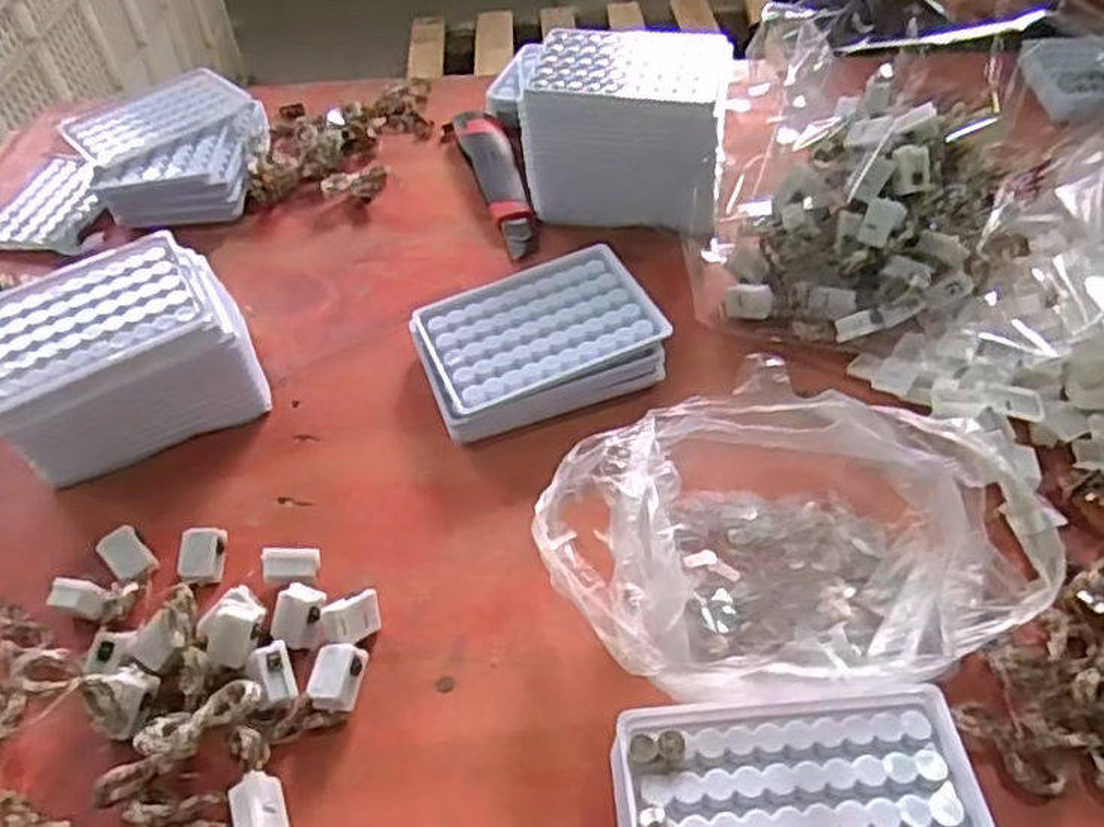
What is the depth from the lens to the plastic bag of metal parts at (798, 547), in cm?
40.0
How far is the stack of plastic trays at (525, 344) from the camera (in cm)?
51.8
